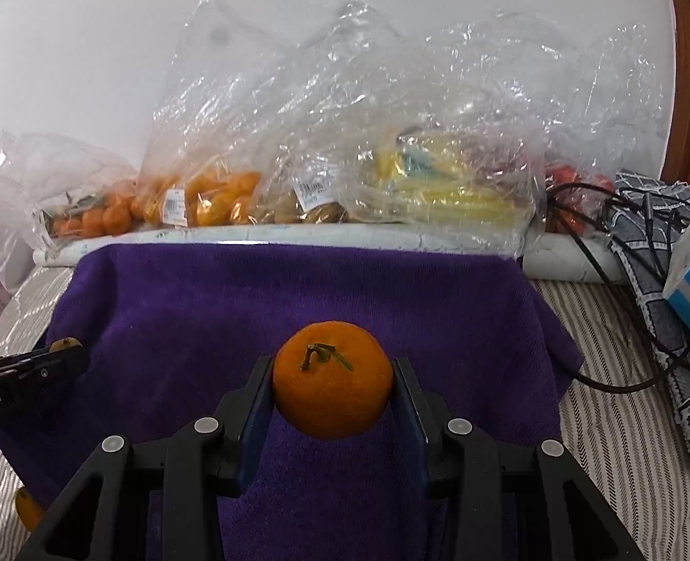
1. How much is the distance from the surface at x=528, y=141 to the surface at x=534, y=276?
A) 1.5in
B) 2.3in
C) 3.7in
C
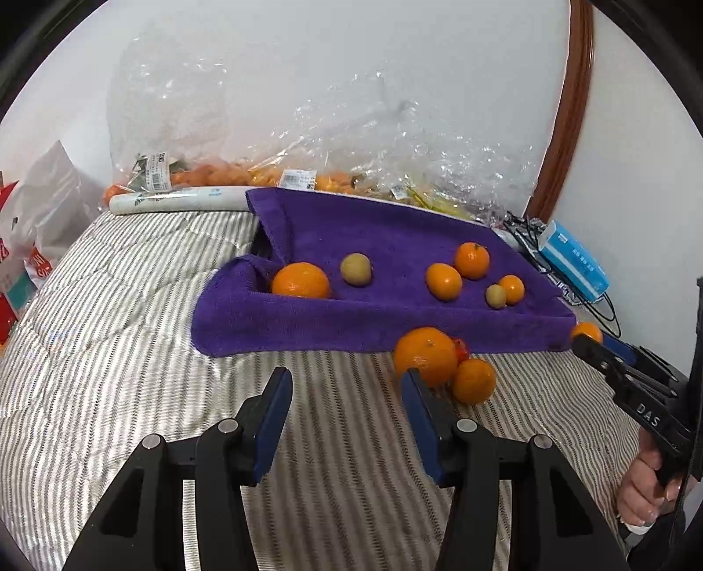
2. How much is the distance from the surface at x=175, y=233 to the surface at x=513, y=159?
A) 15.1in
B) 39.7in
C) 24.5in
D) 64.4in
C
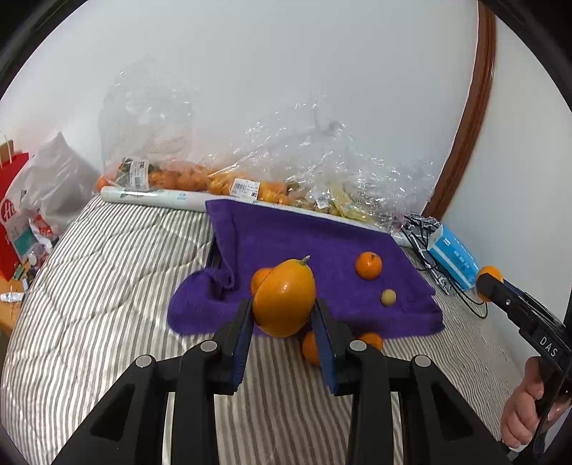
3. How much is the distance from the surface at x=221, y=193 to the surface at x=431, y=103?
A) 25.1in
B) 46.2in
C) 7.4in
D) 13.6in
A
